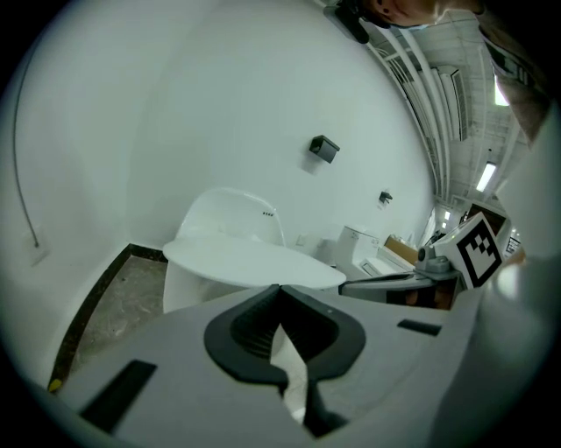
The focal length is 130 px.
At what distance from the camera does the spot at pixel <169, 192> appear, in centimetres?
Looks like 60.4 cm.
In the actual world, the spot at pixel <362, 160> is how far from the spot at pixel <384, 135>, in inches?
roughly 20.2 in
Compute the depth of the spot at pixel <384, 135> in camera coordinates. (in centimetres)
Its depth is about 104.5 cm.
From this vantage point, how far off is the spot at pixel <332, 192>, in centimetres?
About 103.3 cm.
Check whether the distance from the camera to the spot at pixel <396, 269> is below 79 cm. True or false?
false
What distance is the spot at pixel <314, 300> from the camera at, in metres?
It's 0.073 m away.
